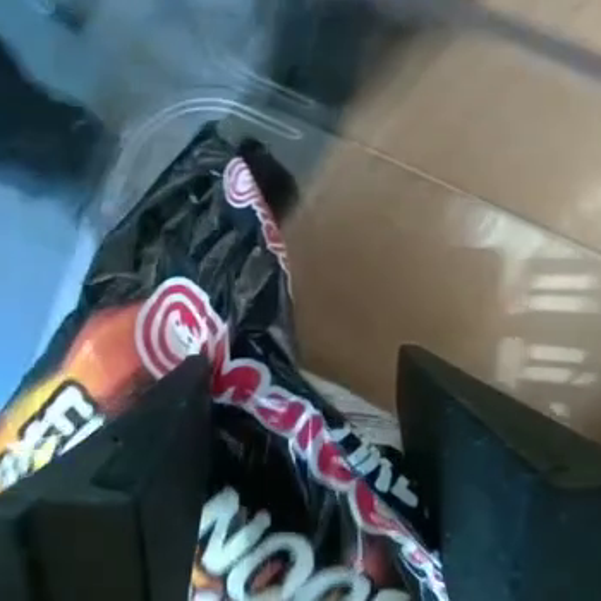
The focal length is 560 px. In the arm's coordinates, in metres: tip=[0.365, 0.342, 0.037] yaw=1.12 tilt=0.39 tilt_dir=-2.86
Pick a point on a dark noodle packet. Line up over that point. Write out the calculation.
Dark noodle packet: at (267, 461)
Spot straight below the gripper: (292, 389)
Error right in the picture ~ -0.001 m
Error up in the picture ~ -0.007 m
Picture right, in the arm's axes = (cos(yaw), sin(yaw)) = (cos(1.12), sin(1.12)) = (0.436, 0.900)
Picture up, in the arm's axes = (-sin(yaw), cos(yaw)) = (-0.900, 0.436)
Move = error right * picture right + error up * picture up = -0.001 * (0.436, 0.900) + (-0.007) * (-0.900, 0.436) = (0.006, -0.004) m
Goal = tip + move = (0.365, 0.342) + (0.006, -0.004) = (0.371, 0.338) m
Length of the move = sqrt(0.006**2 + (-0.004)**2) = 0.007 m
Already lined up (within 0.02 m)? 0.007 < 0.02, so yes
